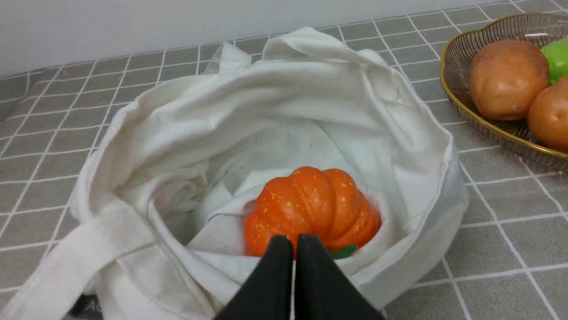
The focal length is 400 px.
Next, the distance between pixel (273, 281) and pixel (453, 111).
(A) 13 centimeters
(B) 21 centimeters
(C) 34 centimeters
(D) 56 centimeters

C

Next, the distance between the pumpkin at (310, 205) and pixel (501, 271).
(A) 14 centimeters
(B) 3 centimeters
(C) 6 centimeters

A

Next, the distance between pixel (69, 105) and pixel (38, 110).
(A) 2 centimeters
(B) 4 centimeters

B

Next, the distance between pixel (463, 299) and pixel (29, 254).
(A) 32 centimeters
(B) 125 centimeters
(C) 63 centimeters

A

